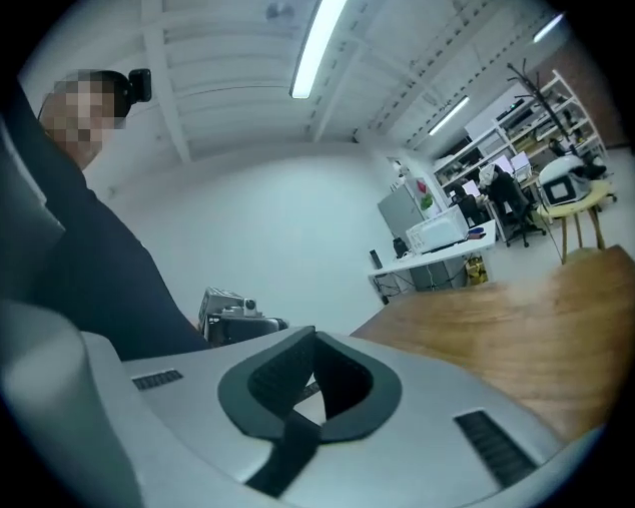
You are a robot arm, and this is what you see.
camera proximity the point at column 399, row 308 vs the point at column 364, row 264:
point at column 399, row 308
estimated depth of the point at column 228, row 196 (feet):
4.5
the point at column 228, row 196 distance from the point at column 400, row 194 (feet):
6.2
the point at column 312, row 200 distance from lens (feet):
5.4
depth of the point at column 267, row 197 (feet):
4.9
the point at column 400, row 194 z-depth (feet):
5.2
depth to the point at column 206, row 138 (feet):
4.2
